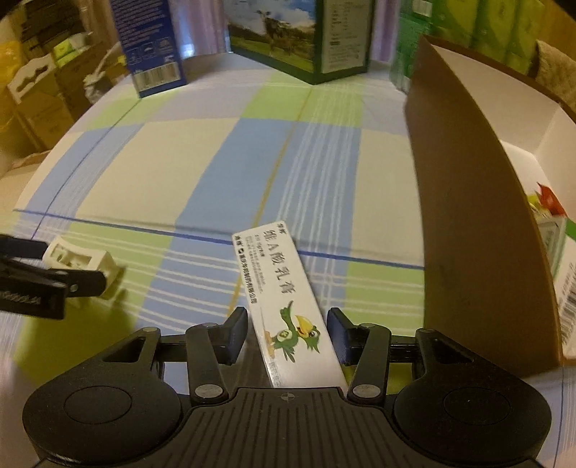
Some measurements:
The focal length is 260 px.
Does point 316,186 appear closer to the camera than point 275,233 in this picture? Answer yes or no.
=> No
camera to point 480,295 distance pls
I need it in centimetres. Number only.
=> 10.2
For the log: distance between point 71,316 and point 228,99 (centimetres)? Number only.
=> 32.6
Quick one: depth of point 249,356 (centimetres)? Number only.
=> 16.1
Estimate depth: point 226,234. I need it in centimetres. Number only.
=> 21.1
